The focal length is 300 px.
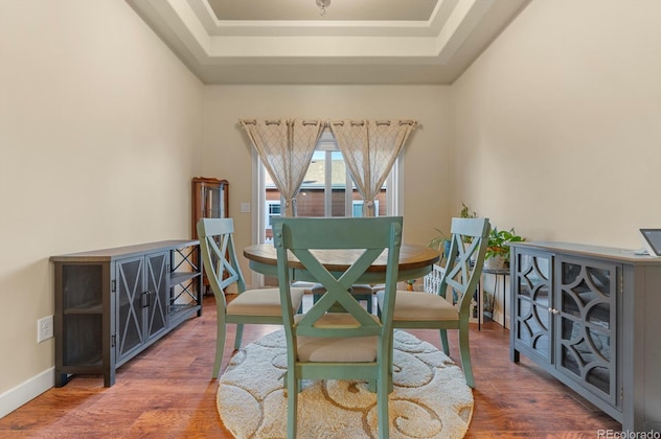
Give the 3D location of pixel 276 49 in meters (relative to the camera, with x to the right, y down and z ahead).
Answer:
(-0.55, -1.72, 3.10)

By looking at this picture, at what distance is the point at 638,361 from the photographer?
121 centimetres

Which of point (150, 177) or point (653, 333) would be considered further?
point (150, 177)

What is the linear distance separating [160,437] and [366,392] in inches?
37.9

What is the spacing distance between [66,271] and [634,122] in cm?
318

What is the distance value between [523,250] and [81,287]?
2.63m

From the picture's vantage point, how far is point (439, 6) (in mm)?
2681

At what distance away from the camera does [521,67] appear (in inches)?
96.6

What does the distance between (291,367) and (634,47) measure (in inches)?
90.3

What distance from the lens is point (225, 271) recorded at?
3.41m

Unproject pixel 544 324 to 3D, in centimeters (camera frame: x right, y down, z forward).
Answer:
(120, 59, 170)

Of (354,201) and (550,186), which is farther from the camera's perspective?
(354,201)

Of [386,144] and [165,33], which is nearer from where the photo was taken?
[165,33]

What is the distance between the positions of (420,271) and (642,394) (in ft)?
3.12

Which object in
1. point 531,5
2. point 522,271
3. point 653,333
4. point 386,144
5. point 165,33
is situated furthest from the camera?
point 386,144

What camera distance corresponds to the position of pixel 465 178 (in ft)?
11.4

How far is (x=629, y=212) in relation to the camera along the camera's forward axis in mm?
1602

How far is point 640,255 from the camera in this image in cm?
128

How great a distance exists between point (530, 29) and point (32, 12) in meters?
3.18

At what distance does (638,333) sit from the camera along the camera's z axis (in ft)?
3.97

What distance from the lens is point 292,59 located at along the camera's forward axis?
3131mm

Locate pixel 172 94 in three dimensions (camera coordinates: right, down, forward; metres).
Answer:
(-1.57, -1.24, 3.03)

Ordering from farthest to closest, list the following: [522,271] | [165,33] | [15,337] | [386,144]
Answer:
[386,144], [165,33], [522,271], [15,337]
